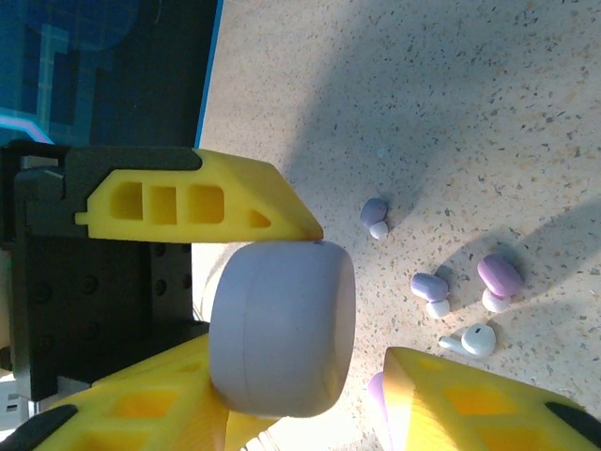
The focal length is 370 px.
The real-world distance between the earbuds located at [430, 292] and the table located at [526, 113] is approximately 0.10 metres.
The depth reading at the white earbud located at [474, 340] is 0.18 metres.
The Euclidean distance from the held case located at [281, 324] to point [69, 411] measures 0.04 metres.
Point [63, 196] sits 0.10 metres from the camera.
